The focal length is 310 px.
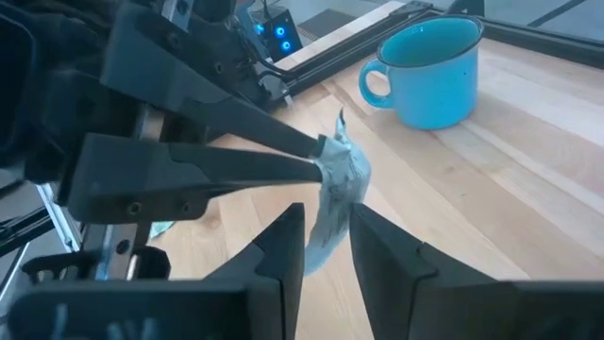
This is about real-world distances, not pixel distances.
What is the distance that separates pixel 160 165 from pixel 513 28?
1.693 ft

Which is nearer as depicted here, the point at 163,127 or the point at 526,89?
the point at 163,127

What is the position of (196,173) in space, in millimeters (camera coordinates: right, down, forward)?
(-38, 1, 110)

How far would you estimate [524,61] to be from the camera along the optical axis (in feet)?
1.287

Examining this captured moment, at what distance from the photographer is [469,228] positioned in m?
0.268

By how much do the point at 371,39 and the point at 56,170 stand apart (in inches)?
22.28

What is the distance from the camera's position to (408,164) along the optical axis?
0.346 metres

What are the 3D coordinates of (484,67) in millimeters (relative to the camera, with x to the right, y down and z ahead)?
(250, -139, 415)

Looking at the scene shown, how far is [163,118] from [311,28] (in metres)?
3.298

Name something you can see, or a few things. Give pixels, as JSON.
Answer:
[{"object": "pale sachet", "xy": [336, 193]}]

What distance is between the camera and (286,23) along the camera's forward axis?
8.538 feet

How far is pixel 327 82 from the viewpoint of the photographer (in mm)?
550

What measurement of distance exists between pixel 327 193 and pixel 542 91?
0.364 metres

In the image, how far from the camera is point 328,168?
11.4 cm

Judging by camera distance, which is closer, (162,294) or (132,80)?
(162,294)

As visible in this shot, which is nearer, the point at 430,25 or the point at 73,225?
the point at 430,25

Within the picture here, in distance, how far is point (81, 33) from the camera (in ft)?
0.375

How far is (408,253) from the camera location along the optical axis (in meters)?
0.068
